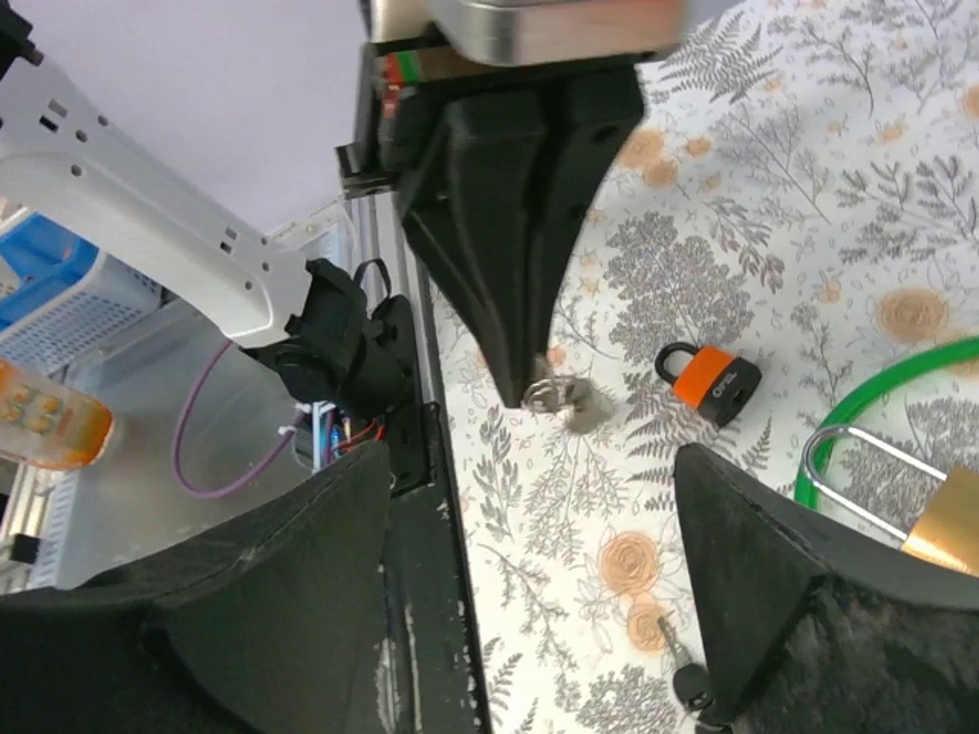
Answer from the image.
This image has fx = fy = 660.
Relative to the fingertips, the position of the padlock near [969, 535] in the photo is lower.
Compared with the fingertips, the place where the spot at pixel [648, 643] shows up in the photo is lower.
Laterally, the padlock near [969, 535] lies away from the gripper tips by 22.1 centimeters right.
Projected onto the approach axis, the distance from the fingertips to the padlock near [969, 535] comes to 6.9 centimeters.
